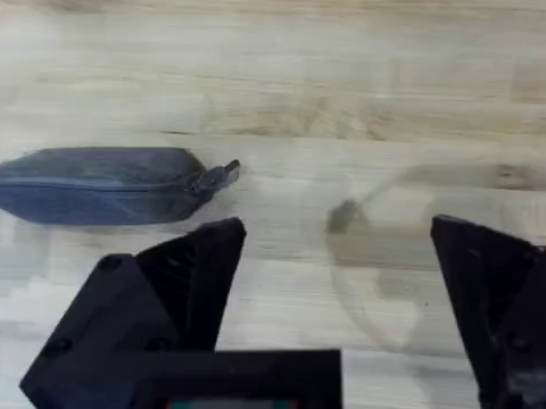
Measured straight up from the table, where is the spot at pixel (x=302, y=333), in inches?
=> Roughly 0.0 inches.
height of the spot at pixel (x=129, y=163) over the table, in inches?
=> Roughly 2.6 inches.
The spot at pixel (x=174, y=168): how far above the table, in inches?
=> Roughly 1.8 inches.
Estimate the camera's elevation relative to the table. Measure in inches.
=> Roughly 17.5 inches.
